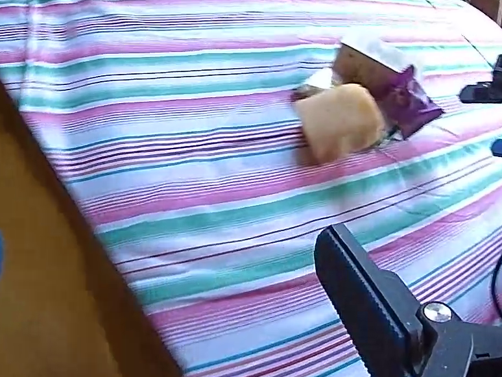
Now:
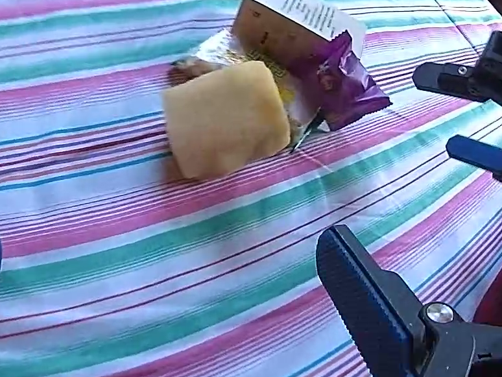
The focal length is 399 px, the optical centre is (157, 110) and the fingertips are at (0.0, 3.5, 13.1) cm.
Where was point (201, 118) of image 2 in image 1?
[324, 116]
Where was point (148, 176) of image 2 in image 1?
[287, 159]
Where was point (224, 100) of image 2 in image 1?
[337, 105]
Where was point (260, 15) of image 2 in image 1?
[352, 56]
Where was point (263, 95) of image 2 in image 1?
[363, 101]
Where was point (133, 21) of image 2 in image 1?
[261, 59]
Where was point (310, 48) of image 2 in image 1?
[386, 78]
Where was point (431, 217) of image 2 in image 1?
[479, 201]
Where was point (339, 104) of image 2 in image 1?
[409, 115]
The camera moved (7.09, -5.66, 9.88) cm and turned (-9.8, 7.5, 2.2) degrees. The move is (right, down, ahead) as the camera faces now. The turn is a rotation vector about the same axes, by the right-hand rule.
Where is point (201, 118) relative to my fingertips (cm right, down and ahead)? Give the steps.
Same point in image 1: (324, 116)
Lens distortion: large, but it mostly cancels out here
Corrected for the turn = (324, 116) rotated by (9.8, -7.5, -2.2) degrees = (266, 43)
Parallax in y = 43 − 118 = -75 px
Pixels from centre = 43 − 110 = -67 px
Depth = (focal length × move down − pixels from centre × move ahead) / parallax = (399 × (-5.66) − (-67) × 9.88) / (-75) = (-2258.34 − (-661.96)) / (-75) = -1596.38 / (-75) = 21.3 cm
Right of the camera = (x − centre x) × depth / focal length = (201 − 157) × 21.3 / 399 = 2.3 cm
Down from the camera = (y − centre y) × depth / focal length = (118 − 110) × 21.3 / 399 = 0.4 cm
Offset = (right, down, depth) − fingertips = (2.3, 0.4, 21.3) − (0.0, 3.5, 13.1) = (2.3, -3.1, 8.2) cm
Would the fingertips close on that exact spot? no
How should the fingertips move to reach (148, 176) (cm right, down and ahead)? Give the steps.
Same point in image 1: (287, 159)
Lens distortion: small
Corrected for the turn = (287, 159) rotated by (9.8, -7.5, -2.2) degrees = (231, 86)
Parallax in y = 86 − 176 = -90 px
Pixels from centre = 86 − 110 = -24 px
Depth = (focal length × move down − pixels from centre × move ahead) / parallax = (399 × (-5.66) − (-24) × 9.88) / (-90) = (-2258.34 − (-237.12)) / (-90) = -2021.22 / (-90) = 22.5 cm
Right of the camera = (x − centre x) × depth / focal length = (148 − 157) × 22.5 / 399 = -0.5 cm
Down from the camera = (y − centre y) × depth / focal length = (176 − 110) × 22.5 / 399 = 3.7 cm
Offset = (right, down, depth) − fingertips = (-0.5, 3.7, 22.5) − (0.0, 3.5, 13.1) = (-0.5, 0.2, 9.4) cm
Would the fingertips close on that exact spot? no
